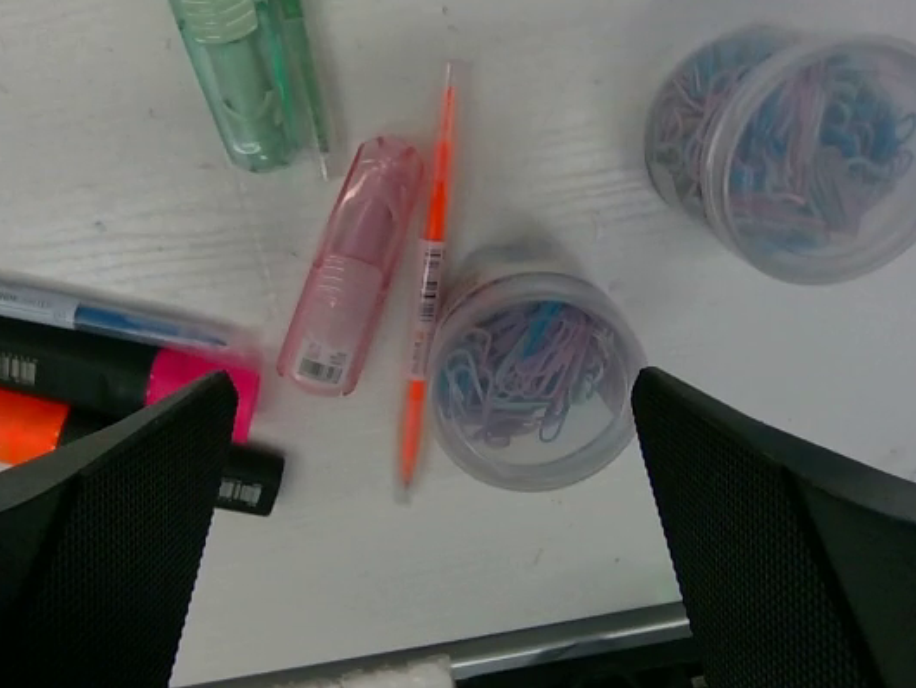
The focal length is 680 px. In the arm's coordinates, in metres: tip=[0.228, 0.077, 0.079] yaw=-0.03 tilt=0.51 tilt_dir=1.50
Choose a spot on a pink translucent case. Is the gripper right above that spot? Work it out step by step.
Pink translucent case: at (349, 263)
Going straight down, the gripper lands at: (431, 272)
Gap right in the picture ≈ -0.025 m
Gap up in the picture ≈ 0.004 m
Picture right, in the arm's axes = (cos(yaw), sin(yaw)) = (cos(-0.03), sin(-0.03)) = (1.000, -0.030)
Picture up, in the arm's axes = (-sin(yaw), cos(yaw)) = (0.030, 1.000)
Move = gap right × picture right + gap up × picture up = -0.025 × (1.000, -0.030) + 0.004 × (0.030, 1.000) = (-0.025, 0.005) m
New position = tip + move = (0.228, 0.077) + (-0.025, 0.005) = (0.203, 0.082) m
Length of the move = √((-0.025)² + 0.005²) = 0.025 m
Lined up (within 0.02 m)? 0.025 ≥ 0.02, so no
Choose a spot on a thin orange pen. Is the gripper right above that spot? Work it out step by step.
Thin orange pen: at (434, 215)
Going straight down, the gripper lands at: (431, 272)
Gap right in the picture ≈ 0.000 m
Gap up in the picture ≈ 0.018 m
Picture right, in the arm's axes = (cos(yaw), sin(yaw)) = (cos(-0.03), sin(-0.03)) = (1.000, -0.030)
Picture up, in the arm's axes = (-sin(yaw), cos(yaw)) = (0.030, 1.000)
Move = gap right × picture right + gap up × picture up = 0.000 × (1.000, -0.030) + 0.018 × (0.030, 1.000) = (0.001, 0.018) m
New position = tip + move = (0.228, 0.077) + (0.001, 0.018) = (0.229, 0.095) m
Length of the move = √(0.001² + 0.018²) = 0.018 m
Lined up (within 0.02 m)? 0.018 < 0.02, so yes
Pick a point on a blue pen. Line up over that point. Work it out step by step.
Blue pen: at (31, 299)
Going straight down, the gripper lands at: (431, 272)
Gap right in the picture ≈ -0.124 m
Gap up in the picture ≈ -0.008 m
Picture right, in the arm's axes = (cos(yaw), sin(yaw)) = (cos(-0.03), sin(-0.03)) = (1.000, -0.030)
Picture up, in the arm's axes = (-sin(yaw), cos(yaw)) = (0.030, 1.000)
Move = gap right × picture right + gap up × picture up = -0.124 × (1.000, -0.030) + (-0.008) × (0.030, 1.000) = (-0.124, -0.004) m
New position = tip + move = (0.228, 0.077) + (-0.124, -0.004) = (0.104, 0.073) m
Length of the move = √((-0.124)² + (-0.004)²) = 0.124 m
Lined up before the move (within 0.02 m)? 0.124 ≥ 0.02, so no
